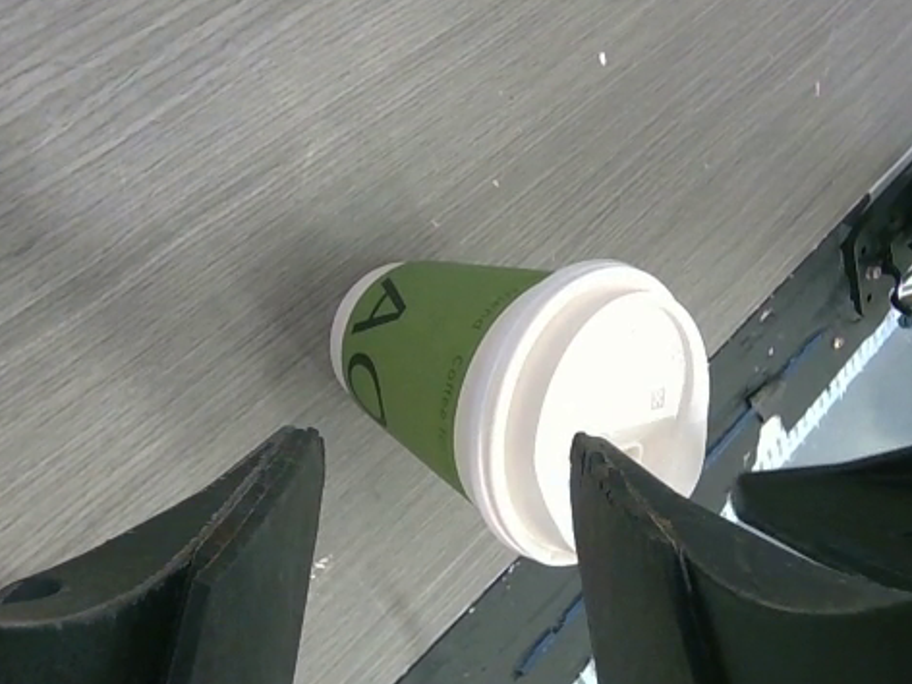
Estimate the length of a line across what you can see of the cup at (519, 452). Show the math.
Real span ≈ 8.0 cm
Edges: (518, 270), (521, 554)
Span in the image = √((521 − 518)² + (554 − 270)²) = 284 px
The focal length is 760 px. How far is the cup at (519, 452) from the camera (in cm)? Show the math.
Distance from the camera = focal length × real span ÷ span in the image = 760 × 8.0 ÷ 284 = 21.4 cm
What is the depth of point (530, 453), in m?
0.192
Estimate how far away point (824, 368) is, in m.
0.528
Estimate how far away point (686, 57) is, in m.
0.373
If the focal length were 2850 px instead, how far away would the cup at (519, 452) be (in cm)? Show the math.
Distance from the camera = focal length × real span ÷ span in the image = 2850 × 8.0 ÷ 284 = 80.3 cm
